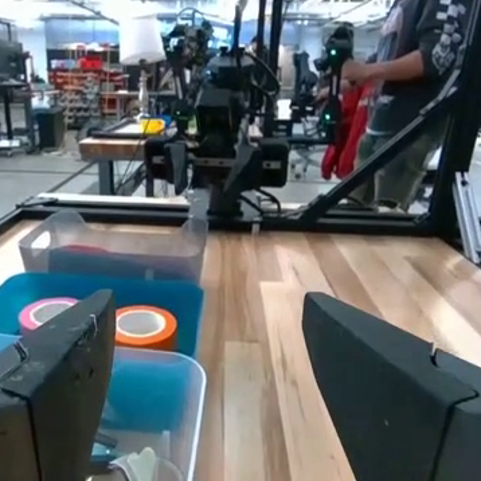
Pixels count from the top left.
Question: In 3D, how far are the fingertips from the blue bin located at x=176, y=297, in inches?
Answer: 11.7

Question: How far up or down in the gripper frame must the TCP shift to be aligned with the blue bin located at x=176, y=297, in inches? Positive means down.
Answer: 5.1

